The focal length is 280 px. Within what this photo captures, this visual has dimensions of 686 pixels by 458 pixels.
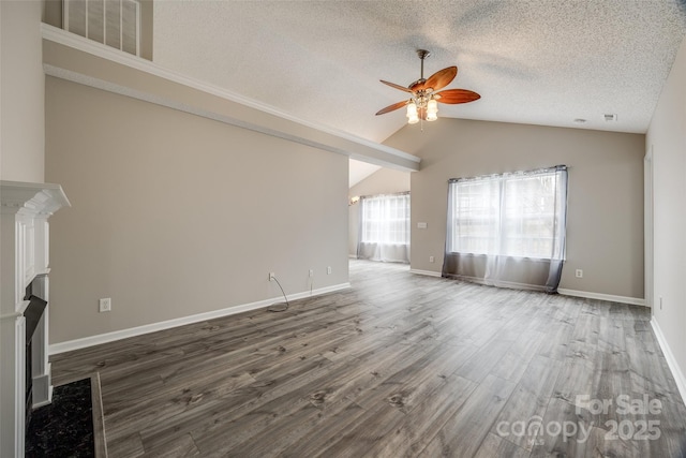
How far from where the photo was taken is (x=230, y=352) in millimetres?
2453

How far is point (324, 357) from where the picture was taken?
7.72 ft

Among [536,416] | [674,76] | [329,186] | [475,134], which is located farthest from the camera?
[475,134]

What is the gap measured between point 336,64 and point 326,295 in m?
3.43

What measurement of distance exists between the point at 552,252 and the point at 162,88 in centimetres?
584

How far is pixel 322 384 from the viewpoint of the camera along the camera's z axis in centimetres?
196

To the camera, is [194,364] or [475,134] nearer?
[194,364]

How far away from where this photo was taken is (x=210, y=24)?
3039 millimetres

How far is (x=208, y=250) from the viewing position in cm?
331

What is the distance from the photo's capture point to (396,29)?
8.52 feet

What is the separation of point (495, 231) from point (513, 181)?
3.08 feet

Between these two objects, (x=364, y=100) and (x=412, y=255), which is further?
(x=412, y=255)

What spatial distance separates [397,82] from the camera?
3854 mm

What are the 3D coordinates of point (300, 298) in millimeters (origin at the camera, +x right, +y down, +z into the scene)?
(-638, 1050, 4215)

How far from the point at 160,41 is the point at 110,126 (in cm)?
123

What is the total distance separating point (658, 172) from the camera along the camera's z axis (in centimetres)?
281

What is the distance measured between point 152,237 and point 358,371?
246 cm

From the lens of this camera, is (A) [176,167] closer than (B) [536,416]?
No

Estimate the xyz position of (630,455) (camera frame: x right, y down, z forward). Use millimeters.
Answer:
(1392, 1094, 1354)

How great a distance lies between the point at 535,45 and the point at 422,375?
2769 mm

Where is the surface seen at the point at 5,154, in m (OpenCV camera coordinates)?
(-1.74, -0.38, 1.45)

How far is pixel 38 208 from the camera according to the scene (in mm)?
1412

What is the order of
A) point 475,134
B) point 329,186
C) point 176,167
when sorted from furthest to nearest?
point 475,134 → point 329,186 → point 176,167
